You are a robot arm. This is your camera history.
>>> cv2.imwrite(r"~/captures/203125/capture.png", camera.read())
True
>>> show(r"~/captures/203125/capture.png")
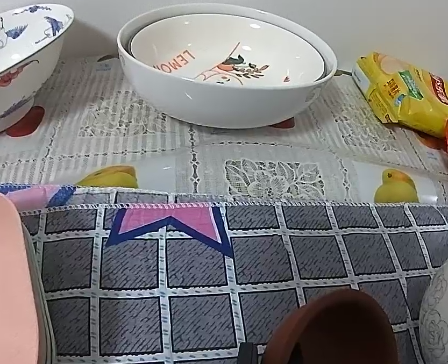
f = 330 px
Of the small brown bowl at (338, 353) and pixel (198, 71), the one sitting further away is pixel (198, 71).
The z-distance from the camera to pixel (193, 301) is 18.5 cm.
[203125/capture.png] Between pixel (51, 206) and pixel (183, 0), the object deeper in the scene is pixel (183, 0).
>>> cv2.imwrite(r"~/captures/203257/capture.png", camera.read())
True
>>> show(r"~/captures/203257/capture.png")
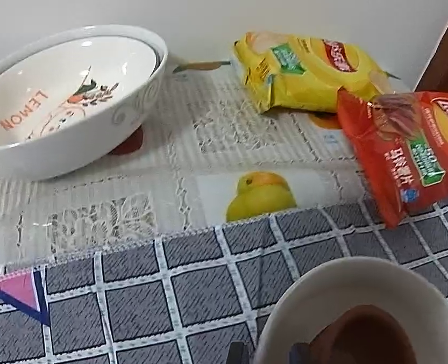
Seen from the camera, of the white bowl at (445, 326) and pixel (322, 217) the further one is pixel (322, 217).
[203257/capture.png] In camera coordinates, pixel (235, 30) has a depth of 37.8 cm.
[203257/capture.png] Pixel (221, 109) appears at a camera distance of 32.2 cm.
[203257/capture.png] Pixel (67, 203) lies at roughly 22.7 cm from the camera.
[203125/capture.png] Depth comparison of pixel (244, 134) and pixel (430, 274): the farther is pixel (244, 134).
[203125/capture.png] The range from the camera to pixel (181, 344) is 16.6 cm.
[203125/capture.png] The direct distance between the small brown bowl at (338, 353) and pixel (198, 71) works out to 29.5 cm.
